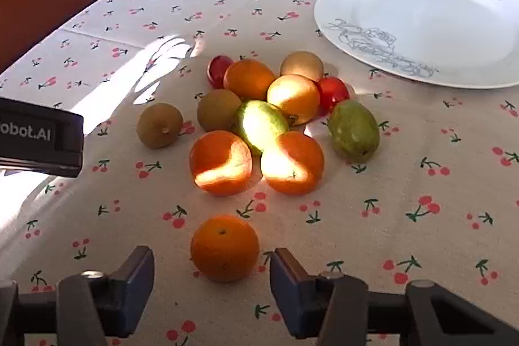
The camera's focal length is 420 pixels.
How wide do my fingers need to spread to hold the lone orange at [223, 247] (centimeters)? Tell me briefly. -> The width of the lone orange at [223, 247] is 3.0 centimeters.
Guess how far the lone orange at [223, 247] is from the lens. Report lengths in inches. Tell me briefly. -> Measured from the camera, the lone orange at [223, 247] is 6.9 inches away.
